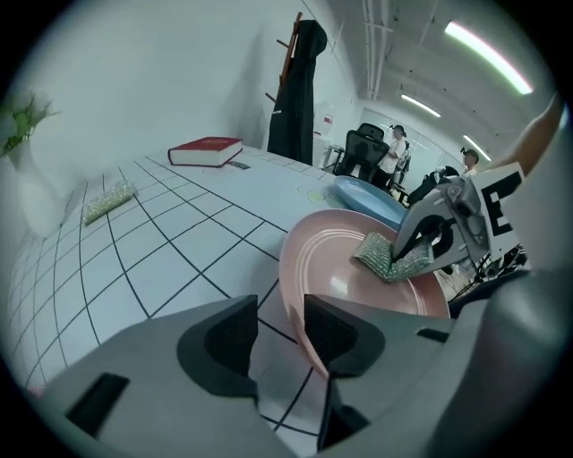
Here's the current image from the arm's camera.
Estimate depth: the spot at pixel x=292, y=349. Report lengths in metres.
~0.091 m

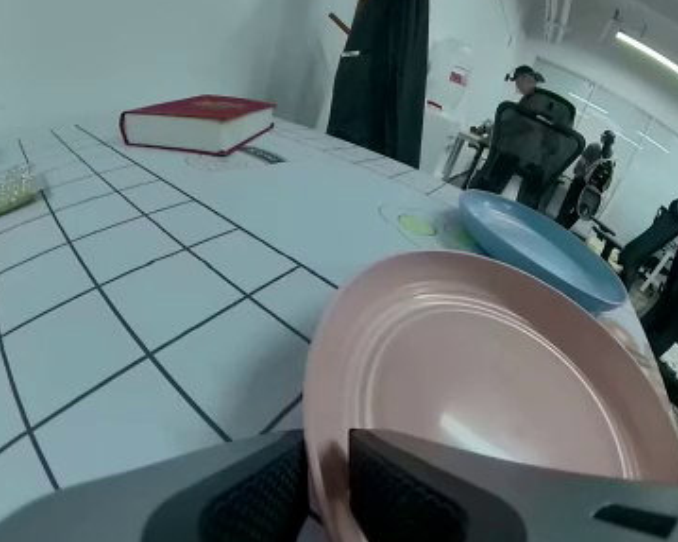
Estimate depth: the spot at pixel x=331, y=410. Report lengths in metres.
~0.116 m

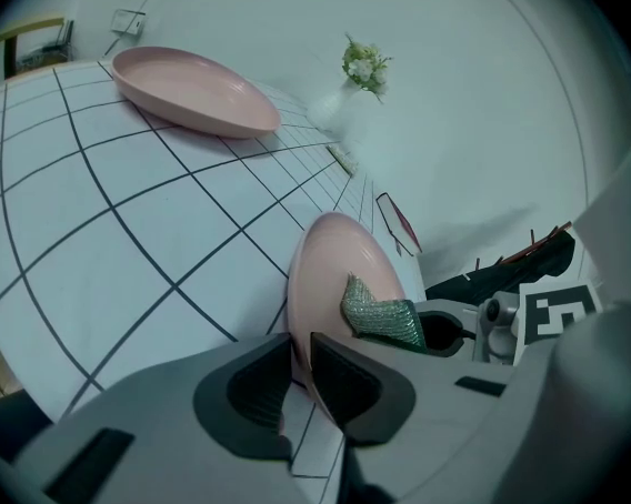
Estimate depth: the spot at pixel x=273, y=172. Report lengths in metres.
~0.196 m

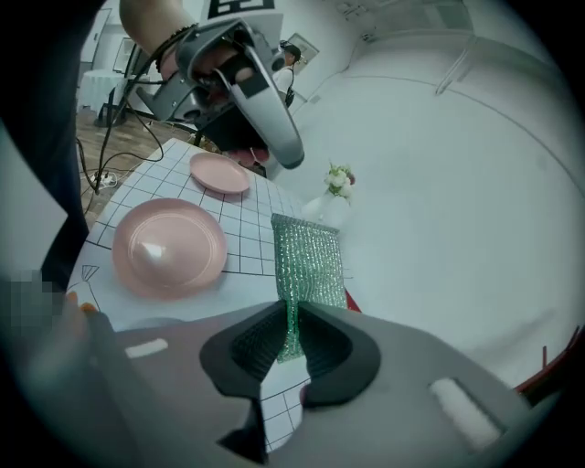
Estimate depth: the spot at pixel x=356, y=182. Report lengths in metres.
~0.863 m

